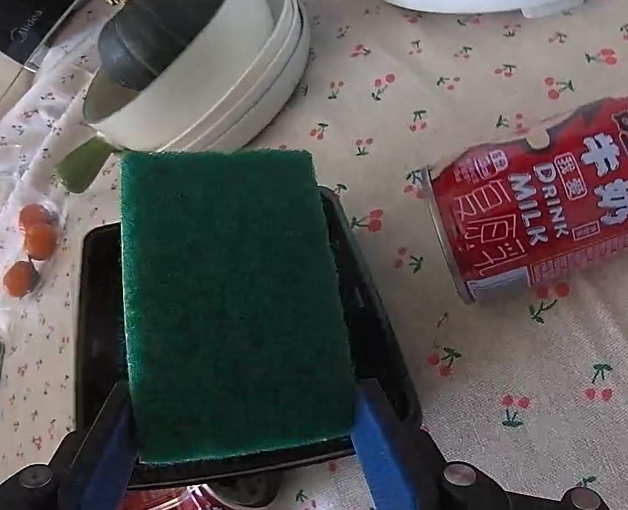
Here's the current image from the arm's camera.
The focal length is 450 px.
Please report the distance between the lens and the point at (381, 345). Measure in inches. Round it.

6

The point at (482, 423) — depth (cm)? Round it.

14

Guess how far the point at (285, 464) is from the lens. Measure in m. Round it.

0.13

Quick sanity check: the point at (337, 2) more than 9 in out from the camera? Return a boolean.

True

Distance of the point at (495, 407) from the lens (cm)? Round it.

14

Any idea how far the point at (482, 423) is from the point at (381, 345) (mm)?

48

